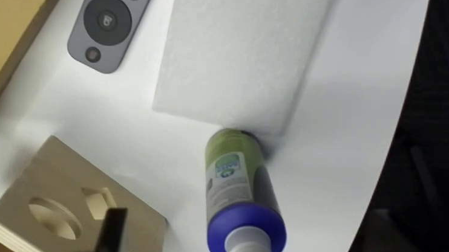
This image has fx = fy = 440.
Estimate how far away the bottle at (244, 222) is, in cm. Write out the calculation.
Real span ≈ 4.7 cm
Edges: (208, 223), (283, 221)
Span in the image = √((283 - 208)² + (223 - 221)²) = 75 px
Distance from the camera = focal length × real span / span in the image = 440 × 4.7 / 75 = 27.6 cm
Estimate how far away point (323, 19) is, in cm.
34.3
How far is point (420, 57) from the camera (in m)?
1.08
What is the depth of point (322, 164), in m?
0.41
